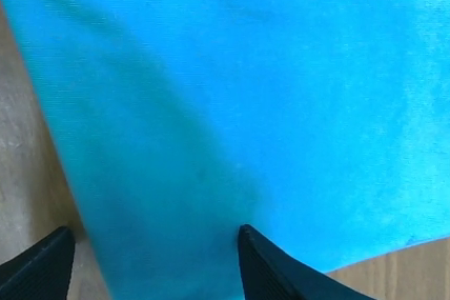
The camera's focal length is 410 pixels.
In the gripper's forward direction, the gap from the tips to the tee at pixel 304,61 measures 3.7 cm.
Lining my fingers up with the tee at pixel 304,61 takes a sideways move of 5.1 cm to the right.
